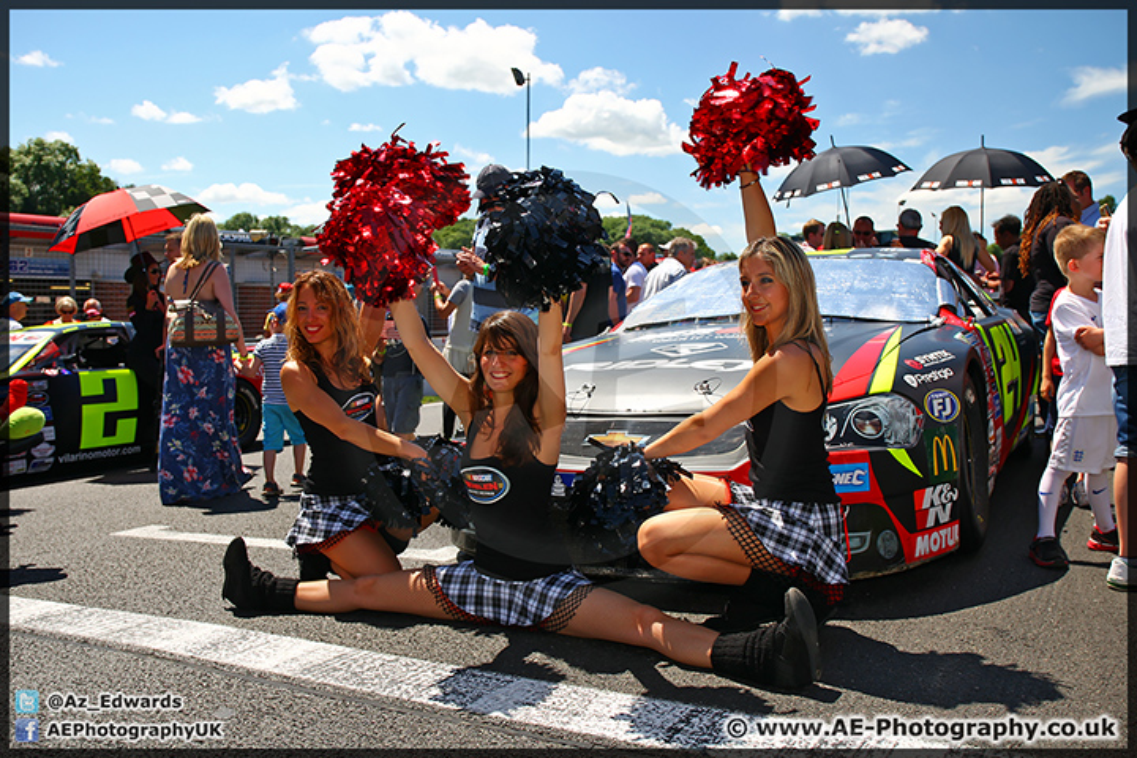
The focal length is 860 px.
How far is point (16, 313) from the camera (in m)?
8.680
